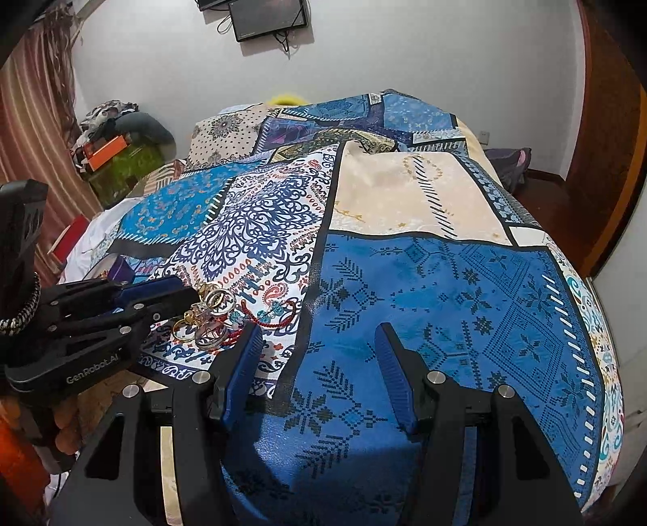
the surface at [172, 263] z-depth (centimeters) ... 19.2
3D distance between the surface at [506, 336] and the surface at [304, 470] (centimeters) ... 13.1
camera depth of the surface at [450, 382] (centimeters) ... 6.9
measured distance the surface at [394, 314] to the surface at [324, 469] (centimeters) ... 9.1
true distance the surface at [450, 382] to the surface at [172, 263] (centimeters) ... 21.4
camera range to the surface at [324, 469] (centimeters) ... 7.0
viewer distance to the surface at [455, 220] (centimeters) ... 20.1
